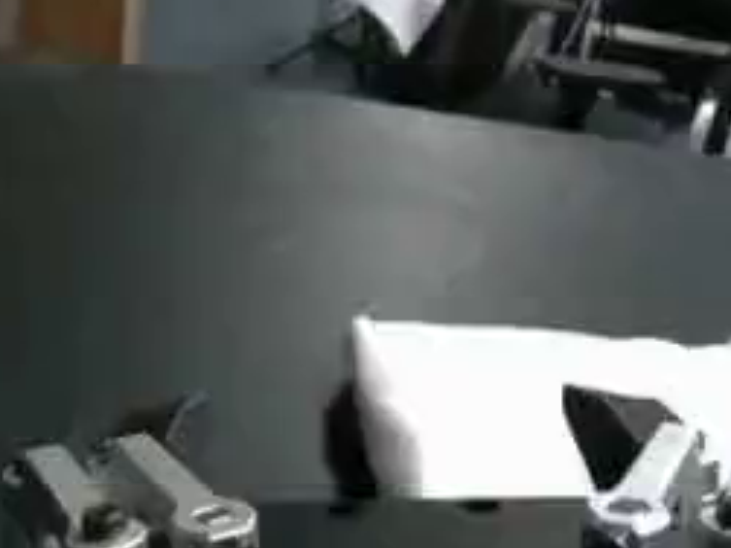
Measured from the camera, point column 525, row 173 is 53.2 centimeters away.
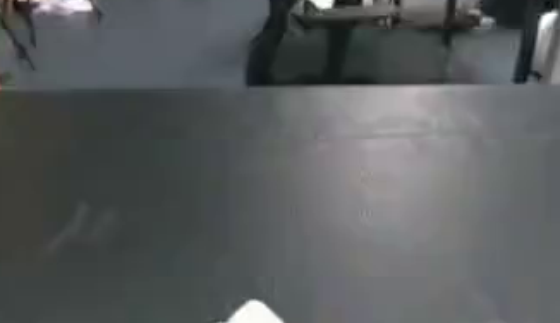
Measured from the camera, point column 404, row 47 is 156.4 centimeters away.
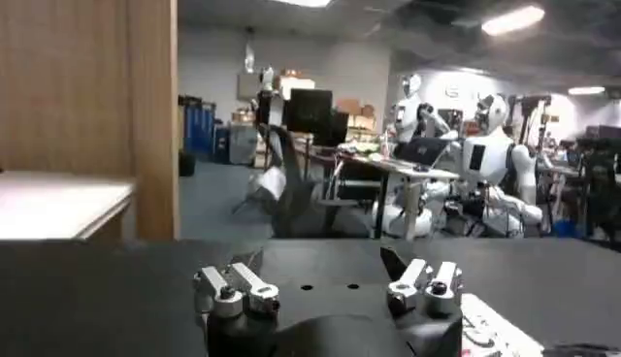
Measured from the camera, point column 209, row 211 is 348.3 centimeters away.
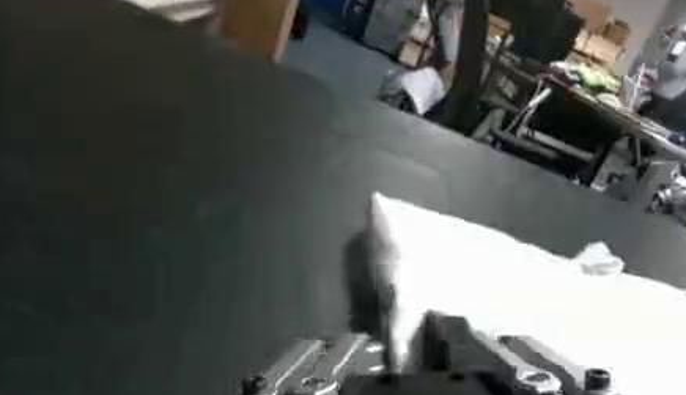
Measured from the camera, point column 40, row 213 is 22.7 centimeters away.
